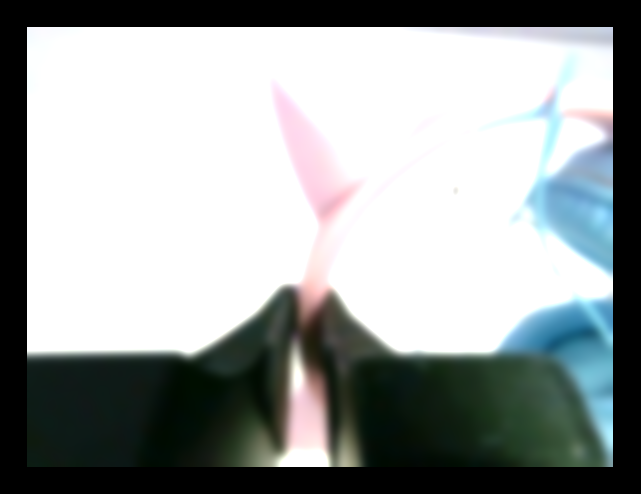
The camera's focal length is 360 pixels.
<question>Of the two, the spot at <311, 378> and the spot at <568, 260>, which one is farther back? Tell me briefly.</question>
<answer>That's the spot at <568, 260>.</answer>
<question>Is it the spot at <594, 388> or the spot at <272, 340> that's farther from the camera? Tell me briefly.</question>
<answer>It would be the spot at <594, 388>.</answer>
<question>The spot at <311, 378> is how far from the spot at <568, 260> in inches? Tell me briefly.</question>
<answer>~21.4 inches</answer>
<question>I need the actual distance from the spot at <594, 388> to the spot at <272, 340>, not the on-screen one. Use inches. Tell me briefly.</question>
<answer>My estimate is 5.8 inches.</answer>
